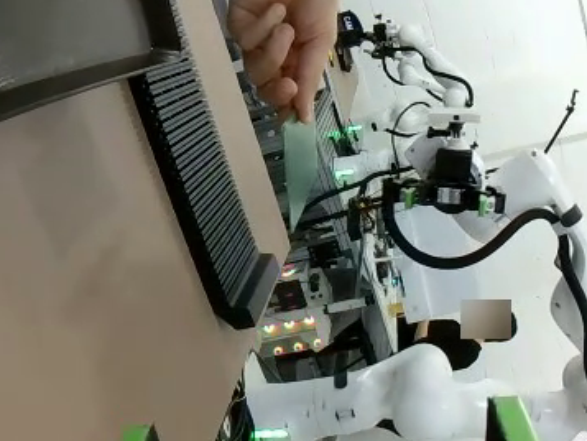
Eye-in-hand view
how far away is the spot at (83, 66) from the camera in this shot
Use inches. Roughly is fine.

approximately 20 in

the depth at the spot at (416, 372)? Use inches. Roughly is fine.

approximately 39 in

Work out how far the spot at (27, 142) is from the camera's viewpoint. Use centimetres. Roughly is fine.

approximately 47 cm

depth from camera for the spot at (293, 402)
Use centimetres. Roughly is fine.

approximately 103 cm

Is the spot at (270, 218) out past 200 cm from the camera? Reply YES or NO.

NO

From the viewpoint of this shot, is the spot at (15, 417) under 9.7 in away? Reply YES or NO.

NO

